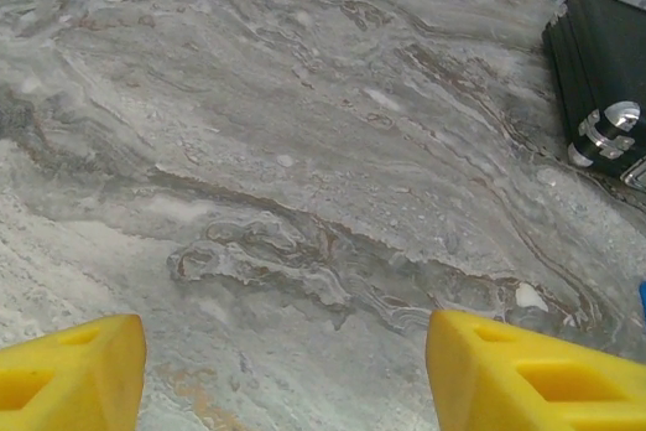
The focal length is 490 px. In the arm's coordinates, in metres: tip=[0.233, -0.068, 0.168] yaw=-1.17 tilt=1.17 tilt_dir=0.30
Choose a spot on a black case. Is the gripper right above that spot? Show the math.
Black case: pixel (605, 43)
Where the gripper would land: below the image
Gap right in the image ≈ 0.297 m
Gap up in the image ≈ 0.302 m
Image right, in the arm's axes = (cos(yaw), sin(yaw)) = (cos(-1.17), sin(-1.17)) = (0.390, -0.921)
Image up, in the arm's axes = (-sin(yaw), cos(yaw)) = (0.921, 0.390)
Move = gap right * image right + gap up * image up = 0.297 * (0.390, -0.921) + 0.302 * (0.921, 0.390) = (0.394, -0.156) m
Target = tip + move = (0.233, -0.068) + (0.394, -0.156) = (0.627, -0.224) m
Distance to move = sqrt(0.394^2 + (-0.156)^2) = 0.424 m
Lined up (within 0.02 m)? 0.424 >= 0.02, so no
